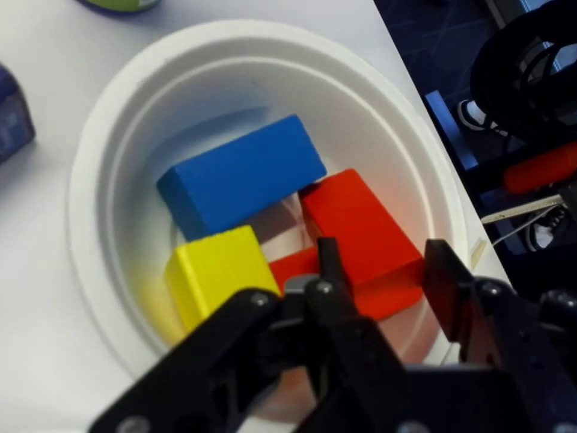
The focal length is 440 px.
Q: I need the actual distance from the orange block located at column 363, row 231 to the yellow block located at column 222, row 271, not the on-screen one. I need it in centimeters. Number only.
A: 6.0
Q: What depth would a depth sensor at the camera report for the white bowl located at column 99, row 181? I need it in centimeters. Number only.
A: 13.7
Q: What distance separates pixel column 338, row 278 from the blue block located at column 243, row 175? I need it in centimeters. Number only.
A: 6.0
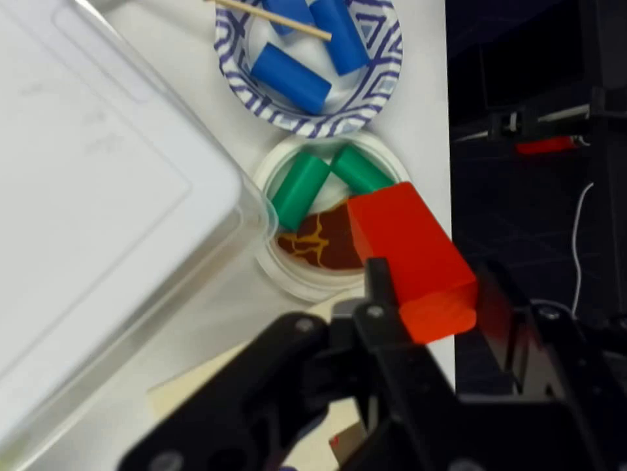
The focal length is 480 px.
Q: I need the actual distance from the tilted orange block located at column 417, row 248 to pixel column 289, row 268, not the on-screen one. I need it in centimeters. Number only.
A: 23.5
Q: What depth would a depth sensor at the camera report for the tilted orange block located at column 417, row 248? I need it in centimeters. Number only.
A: 16.9
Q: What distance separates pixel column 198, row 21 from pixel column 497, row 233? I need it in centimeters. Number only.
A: 109.2
